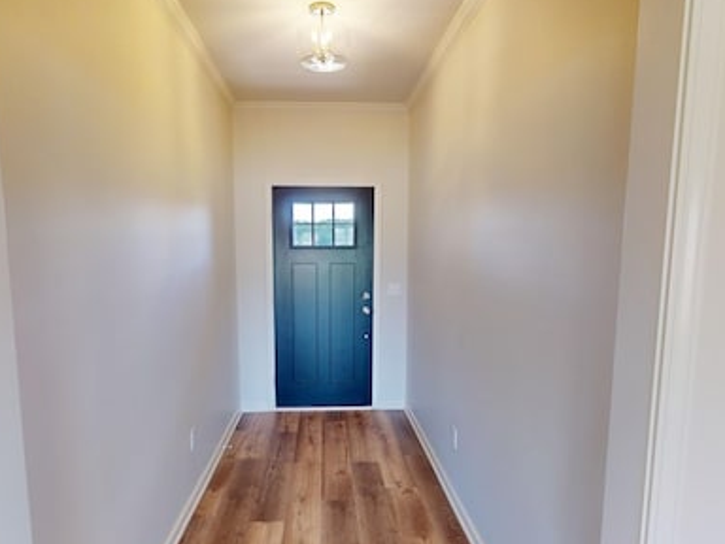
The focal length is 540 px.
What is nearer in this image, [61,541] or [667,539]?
[667,539]

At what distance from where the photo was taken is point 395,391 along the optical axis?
4.86 metres

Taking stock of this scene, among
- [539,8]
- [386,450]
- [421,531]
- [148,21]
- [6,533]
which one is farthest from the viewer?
[386,450]

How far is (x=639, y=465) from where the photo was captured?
3.27 feet

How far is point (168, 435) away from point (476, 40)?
7.79 feet

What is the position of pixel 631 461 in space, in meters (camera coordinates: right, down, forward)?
(0.50, 0.36, 1.02)

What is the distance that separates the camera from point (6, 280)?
2.87 feet

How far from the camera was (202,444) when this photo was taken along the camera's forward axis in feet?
10.6

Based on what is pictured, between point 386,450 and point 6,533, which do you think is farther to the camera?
point 386,450

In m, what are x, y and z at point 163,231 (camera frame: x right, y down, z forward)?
(-0.94, -0.19, 2.50)

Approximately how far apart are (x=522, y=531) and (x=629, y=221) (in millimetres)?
1429

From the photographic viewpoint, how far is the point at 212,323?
11.8 ft

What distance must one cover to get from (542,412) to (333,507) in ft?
5.44

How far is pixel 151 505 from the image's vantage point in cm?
225

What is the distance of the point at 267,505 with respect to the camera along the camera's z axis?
3.01 meters

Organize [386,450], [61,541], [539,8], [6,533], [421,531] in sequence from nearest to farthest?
[6,533]
[61,541]
[539,8]
[421,531]
[386,450]

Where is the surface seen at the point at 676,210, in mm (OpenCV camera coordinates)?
(521, -100, 924)

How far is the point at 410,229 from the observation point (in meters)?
4.62

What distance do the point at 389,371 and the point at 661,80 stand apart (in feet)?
13.4

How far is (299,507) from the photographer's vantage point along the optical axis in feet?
9.81

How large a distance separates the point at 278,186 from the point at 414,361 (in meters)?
1.89

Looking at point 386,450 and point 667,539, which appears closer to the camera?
point 667,539

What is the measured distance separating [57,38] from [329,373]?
373 centimetres
